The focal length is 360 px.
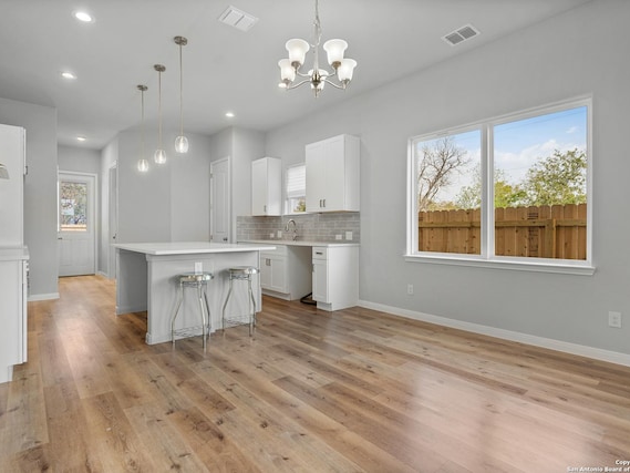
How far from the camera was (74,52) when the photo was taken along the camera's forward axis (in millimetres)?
3702

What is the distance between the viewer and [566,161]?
3.22 metres

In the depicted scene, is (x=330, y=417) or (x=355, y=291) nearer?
(x=330, y=417)

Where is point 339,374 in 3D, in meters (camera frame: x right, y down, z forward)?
(0.18, 1.00, 2.64)

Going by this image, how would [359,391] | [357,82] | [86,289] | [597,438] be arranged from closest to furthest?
1. [597,438]
2. [359,391]
3. [357,82]
4. [86,289]

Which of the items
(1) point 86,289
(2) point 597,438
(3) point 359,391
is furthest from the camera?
(1) point 86,289

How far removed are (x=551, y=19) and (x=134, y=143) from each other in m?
6.44

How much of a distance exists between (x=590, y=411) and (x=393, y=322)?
2.07 m

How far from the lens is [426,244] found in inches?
170

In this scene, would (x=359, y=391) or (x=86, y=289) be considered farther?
(x=86, y=289)

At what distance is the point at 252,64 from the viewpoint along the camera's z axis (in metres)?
4.05

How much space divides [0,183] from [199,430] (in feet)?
12.6

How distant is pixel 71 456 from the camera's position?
167cm

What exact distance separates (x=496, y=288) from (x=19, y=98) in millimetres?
6460

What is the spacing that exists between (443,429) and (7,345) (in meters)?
2.87

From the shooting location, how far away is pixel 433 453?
1.73m

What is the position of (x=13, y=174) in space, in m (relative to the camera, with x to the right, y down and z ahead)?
(-3.39, -0.70, 4.03)

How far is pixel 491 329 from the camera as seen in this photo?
359 cm

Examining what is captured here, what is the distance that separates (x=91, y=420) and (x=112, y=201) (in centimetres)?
659

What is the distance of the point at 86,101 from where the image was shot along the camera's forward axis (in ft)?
16.8

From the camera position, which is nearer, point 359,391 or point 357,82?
point 359,391

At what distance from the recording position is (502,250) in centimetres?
365

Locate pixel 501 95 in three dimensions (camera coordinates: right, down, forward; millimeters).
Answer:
(1784, -1350, 3529)
